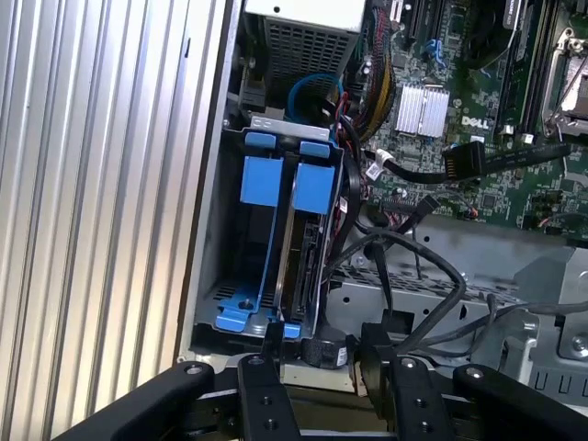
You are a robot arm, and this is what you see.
**What distance separates the disk at (308, 262) from the spot at (66, 402)?**
0.322 metres.

**the flat connector at (464, 159) vs the disk at (308, 262), which is further away**
The disk.

**Can you tell if the spot at (548, 423) is closer to the camera than the spot at (461, 70)?**
Yes.

**What distance is the spot at (99, 375) from the camera at?**
0.362 metres.

